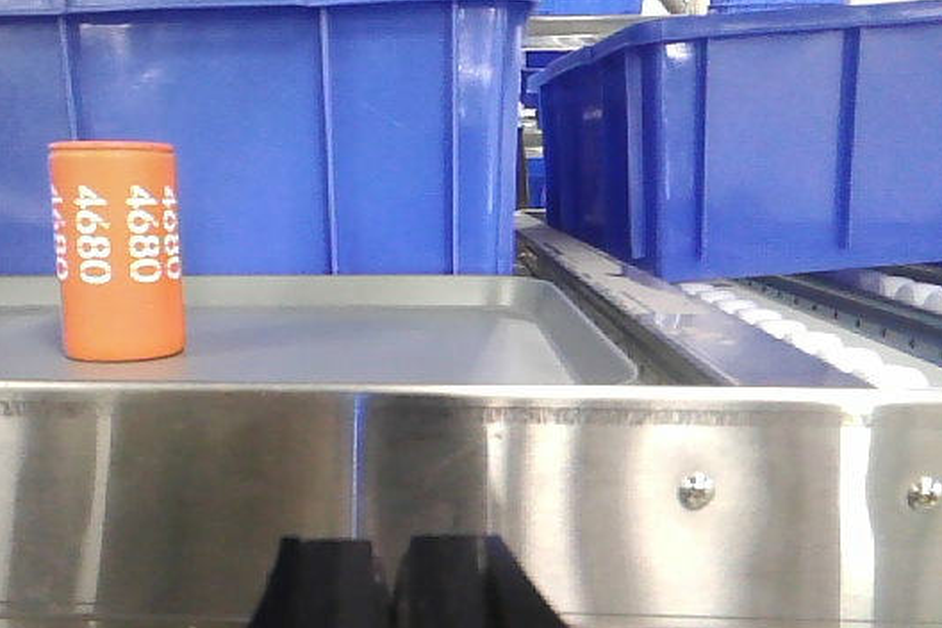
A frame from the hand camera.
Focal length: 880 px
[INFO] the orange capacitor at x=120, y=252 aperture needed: 5cm
